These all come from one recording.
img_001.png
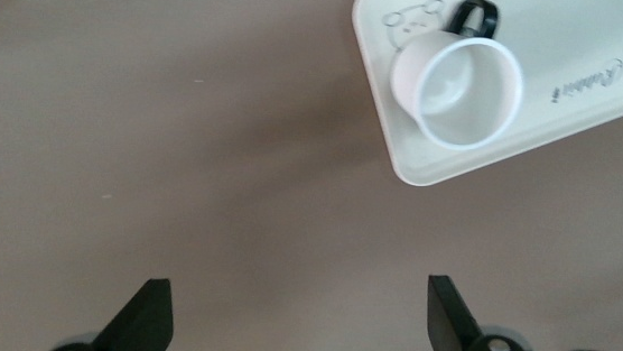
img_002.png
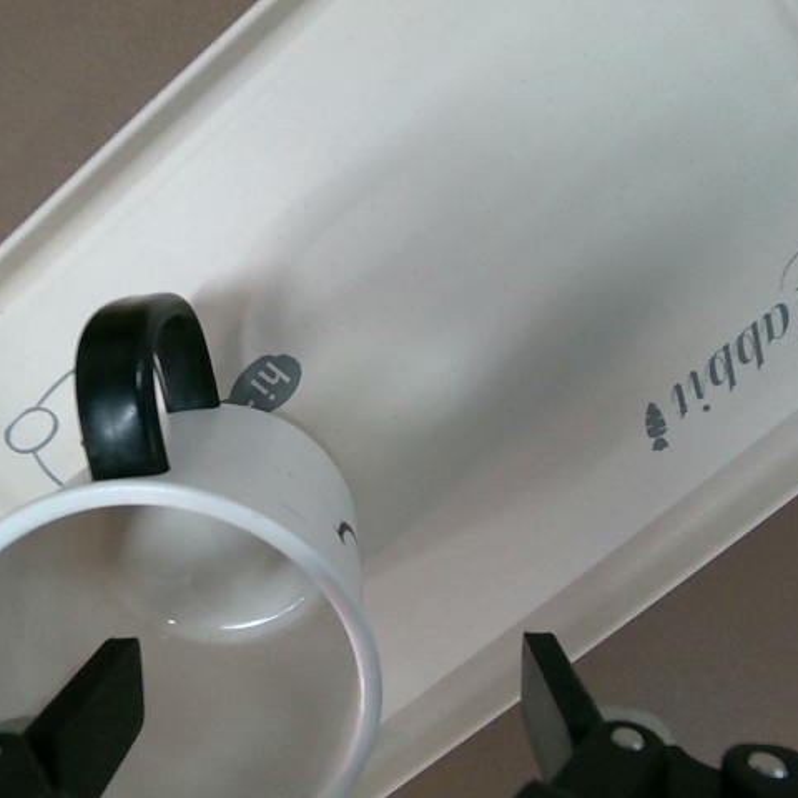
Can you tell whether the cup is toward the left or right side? Left
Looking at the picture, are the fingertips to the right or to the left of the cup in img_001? Left
